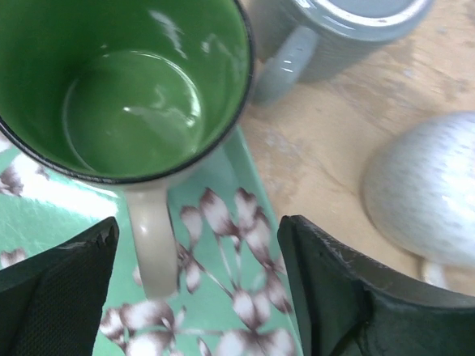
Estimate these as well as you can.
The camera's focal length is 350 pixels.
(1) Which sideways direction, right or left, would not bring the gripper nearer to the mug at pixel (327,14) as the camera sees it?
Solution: left
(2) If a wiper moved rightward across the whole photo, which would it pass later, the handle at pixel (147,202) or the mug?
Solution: the mug
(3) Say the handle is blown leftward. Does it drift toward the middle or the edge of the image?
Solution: the edge
